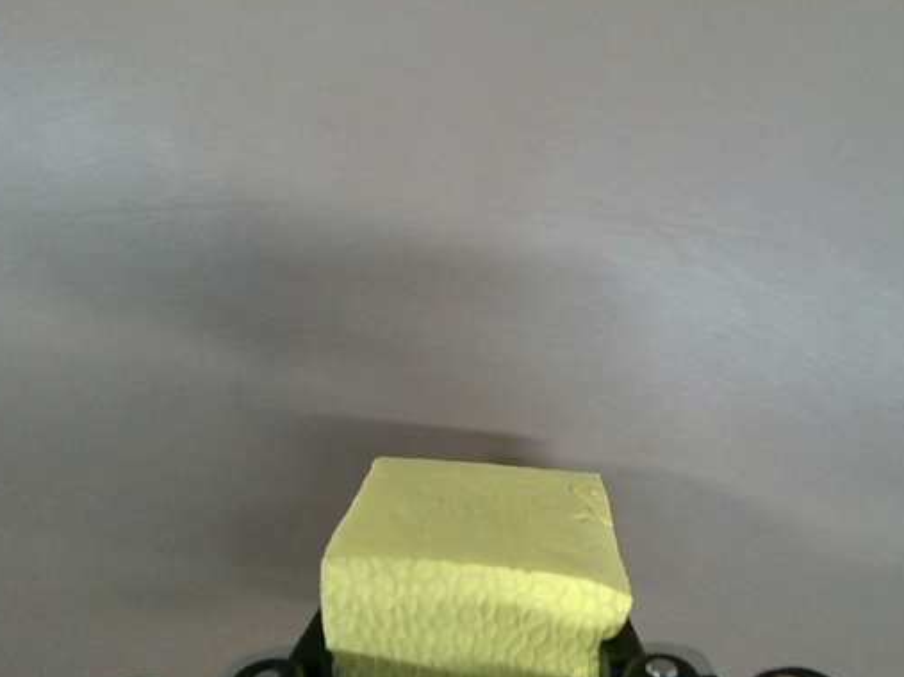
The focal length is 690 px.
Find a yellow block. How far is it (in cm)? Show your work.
Pixel: (475, 583)
Edge pixels: (323, 619), (624, 619)
Span in pixels = 624 - 323 = 301 px
Physical span ≈ 5.3 cm
Distance from the camera = focal length × physical span / span in pixels = 690 × 5.3 / 301 = 12.1 cm
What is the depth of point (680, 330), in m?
0.22
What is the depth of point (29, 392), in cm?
22.5
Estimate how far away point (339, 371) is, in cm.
22.3
